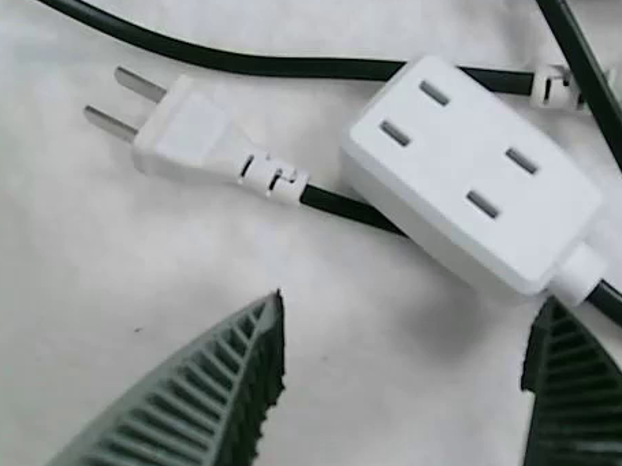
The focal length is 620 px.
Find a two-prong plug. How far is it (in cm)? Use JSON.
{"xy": [190, 131], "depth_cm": 13.0}
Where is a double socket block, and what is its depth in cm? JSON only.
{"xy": [472, 175], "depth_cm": 11.0}
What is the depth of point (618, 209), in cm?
12.7
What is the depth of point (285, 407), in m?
0.13
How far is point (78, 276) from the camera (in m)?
0.14
